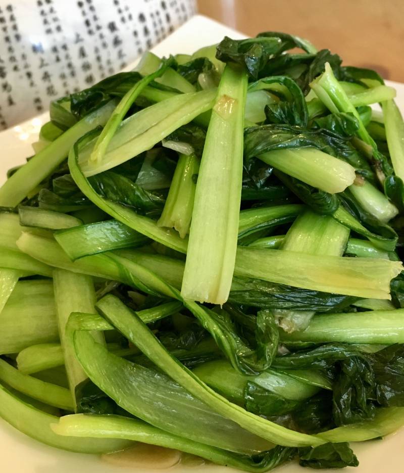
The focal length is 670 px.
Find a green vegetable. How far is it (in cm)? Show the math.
Location: (217, 196)
Edges: (203, 299), (234, 67)
Apparent size = sqrt((234 - 203)^2 + (299 - 67)^2) = 234 px
Physical size: about 9.0 cm
Distance from the camera = focal length * physical size / apparent size = 670 * 9.0 / 234 = 25.8 cm
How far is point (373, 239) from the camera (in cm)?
28.0
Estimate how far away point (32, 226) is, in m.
0.283
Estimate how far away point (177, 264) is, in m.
0.270
